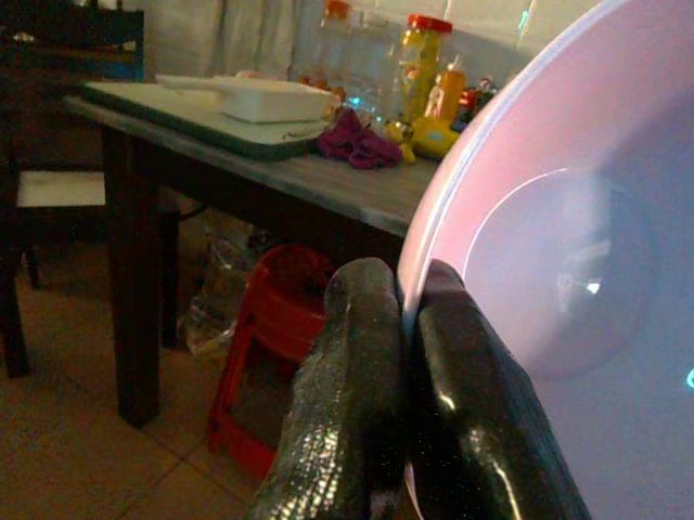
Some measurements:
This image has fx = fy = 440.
How far from the camera would you say pixel (653, 399) is?
0.138 m

Could you check if pixel (51, 498) is closer to the camera than 1.7 m? Write 1 for yes and 0 for no.
1

Calculate the distance from pixel (565, 320) to pixel (229, 452).
0.906 m

Quick one: pixel (229, 452) nearer the lens than pixel (565, 320)? Write 1 for yes and 0 for no.
0

How far is pixel (3, 290) from me, looking through this camera?
0.944 m

